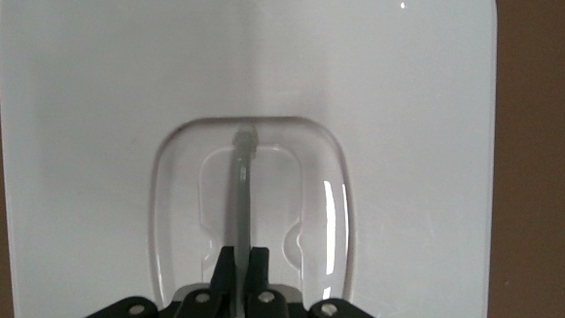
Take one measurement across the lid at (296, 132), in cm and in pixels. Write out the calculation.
Physical span ≈ 22.9 cm
Endpoints: (1, 126), (494, 137)
Span in the image = sqrt((494 - 1)^2 + (137 - 126)^2) = 493 px
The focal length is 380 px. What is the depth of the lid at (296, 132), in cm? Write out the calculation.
Distance from the camera = focal length * physical span / span in the image = 380 * 22.9 / 493 = 17.7 cm
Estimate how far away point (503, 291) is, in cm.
34.2
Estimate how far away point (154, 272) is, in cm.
18.3
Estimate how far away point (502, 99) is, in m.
0.330
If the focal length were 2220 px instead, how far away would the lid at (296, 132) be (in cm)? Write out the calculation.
Distance from the camera = focal length * physical span / span in the image = 2220 * 22.9 / 493 = 103.1 cm
